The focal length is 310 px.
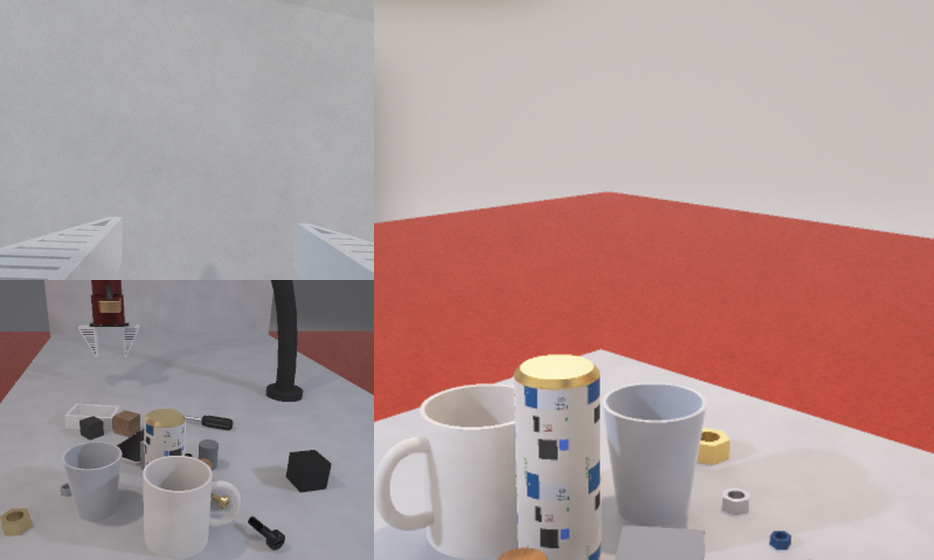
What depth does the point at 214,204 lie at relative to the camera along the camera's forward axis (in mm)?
207

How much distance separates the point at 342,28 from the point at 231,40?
6.9 cm

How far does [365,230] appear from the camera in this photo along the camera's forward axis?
0.21 metres

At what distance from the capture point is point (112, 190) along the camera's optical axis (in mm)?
208

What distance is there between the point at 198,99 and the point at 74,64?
8.2 cm

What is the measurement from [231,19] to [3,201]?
0.19 m

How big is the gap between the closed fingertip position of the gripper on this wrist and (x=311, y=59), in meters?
0.14

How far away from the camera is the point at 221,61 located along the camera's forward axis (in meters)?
0.20

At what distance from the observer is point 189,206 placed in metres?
0.21

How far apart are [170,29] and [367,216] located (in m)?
0.18

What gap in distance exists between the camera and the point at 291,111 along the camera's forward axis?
0.656 feet

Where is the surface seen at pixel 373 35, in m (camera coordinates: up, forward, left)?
(0.065, 0.194, -0.116)

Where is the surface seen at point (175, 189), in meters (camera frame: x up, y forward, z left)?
(-0.033, 0.207, 0.008)

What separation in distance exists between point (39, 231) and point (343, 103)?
0.22m

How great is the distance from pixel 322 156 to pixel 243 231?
71 mm

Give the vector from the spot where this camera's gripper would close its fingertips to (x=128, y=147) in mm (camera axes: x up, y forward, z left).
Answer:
(32, 92, 46)

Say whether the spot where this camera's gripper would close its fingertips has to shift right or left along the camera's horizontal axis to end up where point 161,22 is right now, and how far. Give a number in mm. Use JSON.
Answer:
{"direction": "left", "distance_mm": 24}

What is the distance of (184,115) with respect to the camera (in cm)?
20.2

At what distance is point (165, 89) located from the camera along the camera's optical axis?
0.656 ft

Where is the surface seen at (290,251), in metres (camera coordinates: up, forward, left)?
(-0.075, 0.210, -0.069)

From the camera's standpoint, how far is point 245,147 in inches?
7.99
